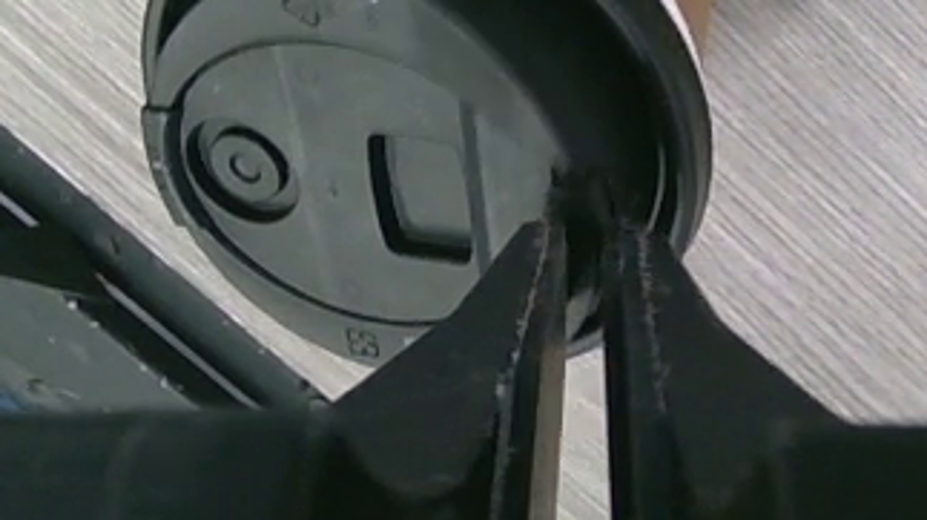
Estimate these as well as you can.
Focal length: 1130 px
How far in front of the end effector tip, along its axis, is the black lid, in millimeters? Number only. Answer: 15
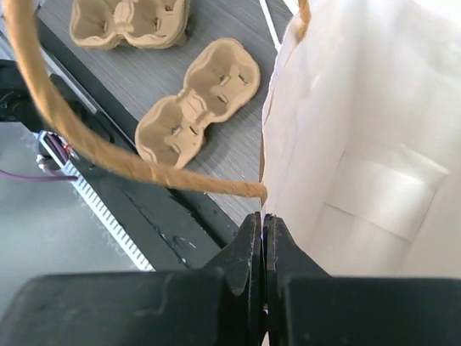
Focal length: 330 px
How far in front of the end effector tip, along its axis, is the bag at (444, 146), in millimeters? Number only. Answer: 155
